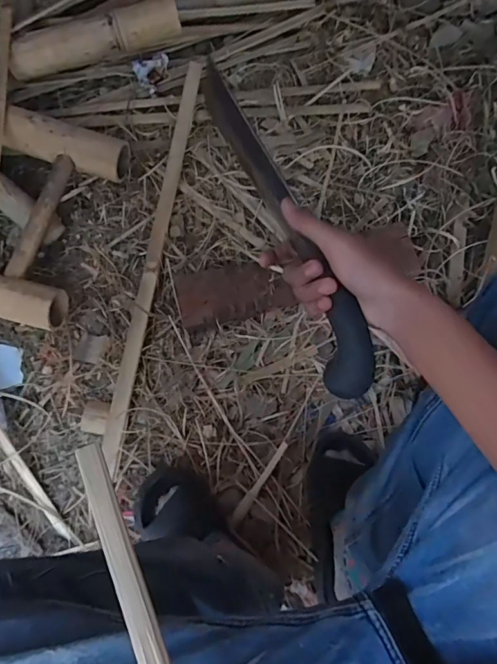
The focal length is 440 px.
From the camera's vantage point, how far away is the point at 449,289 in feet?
2.99

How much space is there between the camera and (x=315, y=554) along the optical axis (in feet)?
2.35

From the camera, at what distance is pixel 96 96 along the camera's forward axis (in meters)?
1.05

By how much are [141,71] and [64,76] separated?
187 millimetres

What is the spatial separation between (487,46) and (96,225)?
3.355ft

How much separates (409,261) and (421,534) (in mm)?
587

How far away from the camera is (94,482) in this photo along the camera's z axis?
13.30 inches

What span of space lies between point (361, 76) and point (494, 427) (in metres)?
0.96

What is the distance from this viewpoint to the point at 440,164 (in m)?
0.96

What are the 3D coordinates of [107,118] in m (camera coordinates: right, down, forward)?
(-0.313, -0.473, 0.975)

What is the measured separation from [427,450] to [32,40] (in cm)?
106.4

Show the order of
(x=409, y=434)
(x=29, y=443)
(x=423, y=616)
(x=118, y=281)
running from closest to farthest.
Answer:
1. (x=423, y=616)
2. (x=409, y=434)
3. (x=29, y=443)
4. (x=118, y=281)

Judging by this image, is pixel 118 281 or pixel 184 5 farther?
pixel 184 5

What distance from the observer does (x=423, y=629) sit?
0.36 metres

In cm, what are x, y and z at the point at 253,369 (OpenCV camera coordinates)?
(1.1, 7.4, 86.3)

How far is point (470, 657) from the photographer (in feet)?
1.15

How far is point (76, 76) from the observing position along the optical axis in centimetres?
103.7

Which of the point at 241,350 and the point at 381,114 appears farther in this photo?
the point at 381,114

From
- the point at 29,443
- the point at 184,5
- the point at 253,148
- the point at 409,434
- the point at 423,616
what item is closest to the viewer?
the point at 423,616

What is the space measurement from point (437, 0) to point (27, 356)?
1.26 meters

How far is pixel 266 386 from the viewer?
2.825ft

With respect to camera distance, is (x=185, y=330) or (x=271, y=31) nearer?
(x=185, y=330)

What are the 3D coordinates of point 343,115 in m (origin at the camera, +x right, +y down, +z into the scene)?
(0.216, -0.494, 0.999)
